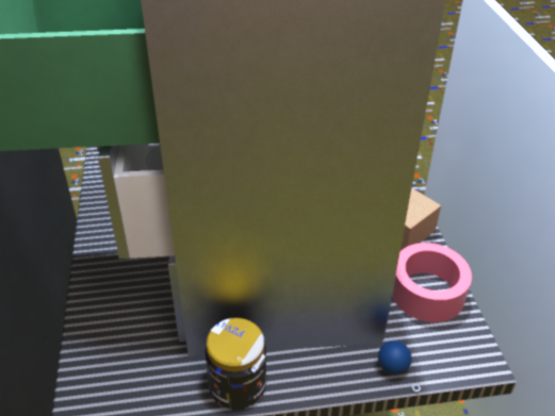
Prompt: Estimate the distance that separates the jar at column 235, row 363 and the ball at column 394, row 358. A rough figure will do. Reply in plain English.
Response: Going straight from the jar at column 235, row 363 to the ball at column 394, row 358 covers 0.21 meters.

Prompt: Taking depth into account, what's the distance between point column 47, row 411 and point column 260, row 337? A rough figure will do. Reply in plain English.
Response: The real-world distance between point column 47, row 411 and point column 260, row 337 is approximately 0.76 meters.

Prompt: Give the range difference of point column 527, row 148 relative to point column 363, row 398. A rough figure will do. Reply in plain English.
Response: Point column 527, row 148 is more remote from the camera than point column 363, row 398 by 0.50 meters.

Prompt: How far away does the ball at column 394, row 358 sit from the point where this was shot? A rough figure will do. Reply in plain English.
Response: The ball at column 394, row 358 is at a depth of 0.81 meters.

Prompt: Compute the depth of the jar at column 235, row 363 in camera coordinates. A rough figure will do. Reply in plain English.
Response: Along the camera's viewing axis, the jar at column 235, row 363 is 0.74 meters out.

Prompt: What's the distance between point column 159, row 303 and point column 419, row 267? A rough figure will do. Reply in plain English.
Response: From point column 159, row 303 to point column 419, row 267 it is 0.38 meters.

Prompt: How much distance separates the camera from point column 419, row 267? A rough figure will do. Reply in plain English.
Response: Relative to the camera, point column 419, row 267 sits at a depth of 0.96 meters.

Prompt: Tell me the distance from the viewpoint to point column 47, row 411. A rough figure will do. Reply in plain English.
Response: Point column 47, row 411 appears at a camera distance of 1.33 meters.

